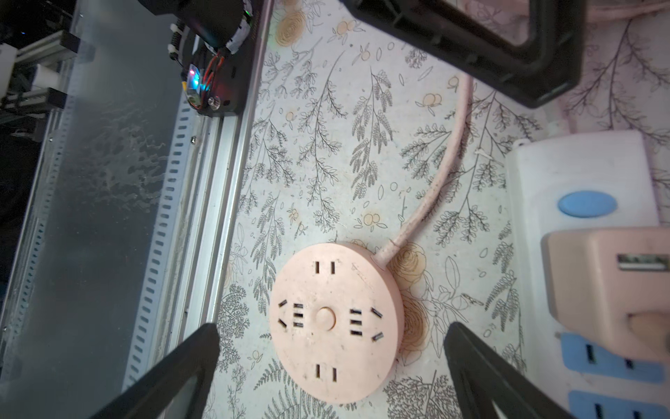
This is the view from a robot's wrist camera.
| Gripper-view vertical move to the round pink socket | Down. |
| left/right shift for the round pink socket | 0.1 cm left. |
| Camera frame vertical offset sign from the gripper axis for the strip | Up. |
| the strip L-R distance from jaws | 12.9 cm right. |
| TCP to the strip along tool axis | 5.1 cm. |
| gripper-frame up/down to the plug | 2.8 cm up. |
